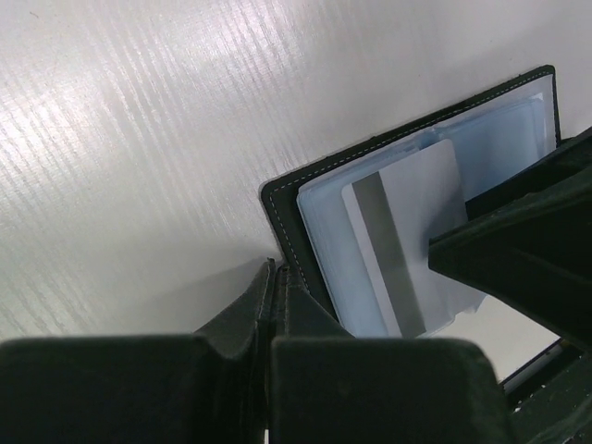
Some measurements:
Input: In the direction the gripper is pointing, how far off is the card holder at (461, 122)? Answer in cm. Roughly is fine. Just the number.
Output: 6
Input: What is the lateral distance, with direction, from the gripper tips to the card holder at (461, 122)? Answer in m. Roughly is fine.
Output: right: 0.08
